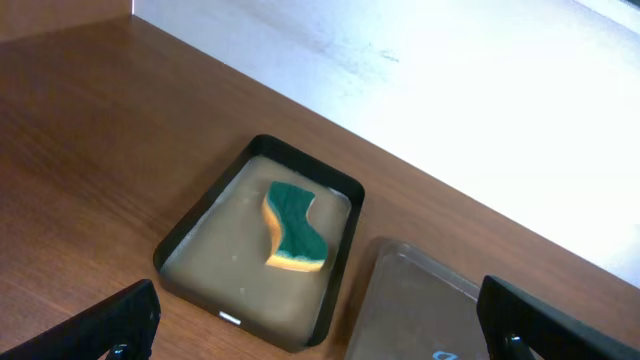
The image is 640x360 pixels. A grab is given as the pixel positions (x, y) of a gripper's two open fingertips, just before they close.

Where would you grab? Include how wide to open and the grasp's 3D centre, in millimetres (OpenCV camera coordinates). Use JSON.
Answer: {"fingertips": [[256, 218], [313, 218]], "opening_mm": 83, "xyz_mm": [-47, 51, 443]}

